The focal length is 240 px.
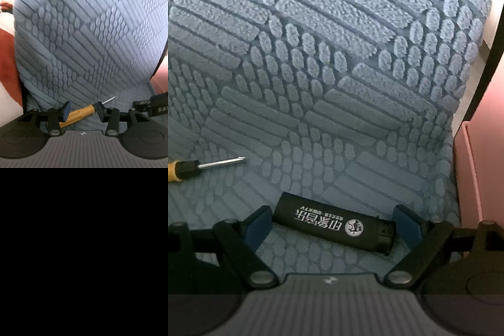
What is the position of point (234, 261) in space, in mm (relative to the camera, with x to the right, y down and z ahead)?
(-31, 29, 63)

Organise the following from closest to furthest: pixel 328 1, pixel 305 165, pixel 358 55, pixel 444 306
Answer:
pixel 444 306 < pixel 328 1 < pixel 358 55 < pixel 305 165

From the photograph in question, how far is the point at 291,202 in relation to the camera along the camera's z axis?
0.13 meters

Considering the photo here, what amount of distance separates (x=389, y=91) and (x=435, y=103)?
3.3 centimetres

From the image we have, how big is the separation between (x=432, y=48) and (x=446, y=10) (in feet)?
0.08

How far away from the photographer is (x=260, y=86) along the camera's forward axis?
0.14 m

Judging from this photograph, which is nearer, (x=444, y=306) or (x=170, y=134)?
(x=444, y=306)

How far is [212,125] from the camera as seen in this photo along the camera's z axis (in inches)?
6.44

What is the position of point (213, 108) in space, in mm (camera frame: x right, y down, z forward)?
(-90, -43, 151)

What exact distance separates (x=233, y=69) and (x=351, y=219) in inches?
4.47

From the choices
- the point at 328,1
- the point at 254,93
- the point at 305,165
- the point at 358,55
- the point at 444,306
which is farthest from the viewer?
the point at 305,165

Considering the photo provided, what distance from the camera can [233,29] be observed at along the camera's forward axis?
0.10m

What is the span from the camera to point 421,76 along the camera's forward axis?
124 mm

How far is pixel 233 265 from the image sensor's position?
0.06 metres

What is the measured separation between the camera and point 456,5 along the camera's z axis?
0.08 metres

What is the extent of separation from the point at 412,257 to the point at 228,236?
0.07m

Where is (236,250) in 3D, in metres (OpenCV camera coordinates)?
(-0.033, 0.028, 0.070)

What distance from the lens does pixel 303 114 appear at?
0.16 m

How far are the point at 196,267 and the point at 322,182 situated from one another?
11.8 centimetres

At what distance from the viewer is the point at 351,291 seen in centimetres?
5.3

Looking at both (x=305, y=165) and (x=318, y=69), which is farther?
(x=305, y=165)

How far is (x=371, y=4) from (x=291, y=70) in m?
0.06
